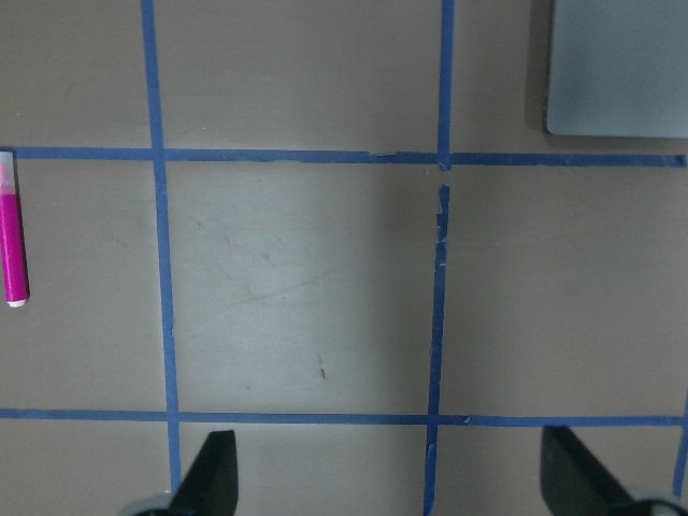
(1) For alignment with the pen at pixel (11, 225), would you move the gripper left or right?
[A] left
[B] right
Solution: [A]
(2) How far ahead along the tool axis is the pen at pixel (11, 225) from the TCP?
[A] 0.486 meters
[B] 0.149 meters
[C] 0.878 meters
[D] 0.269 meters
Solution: [D]
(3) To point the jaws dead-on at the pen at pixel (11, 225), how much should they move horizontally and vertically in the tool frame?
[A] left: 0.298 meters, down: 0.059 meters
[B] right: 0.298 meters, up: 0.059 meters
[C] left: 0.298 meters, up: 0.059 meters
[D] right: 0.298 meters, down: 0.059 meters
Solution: [C]
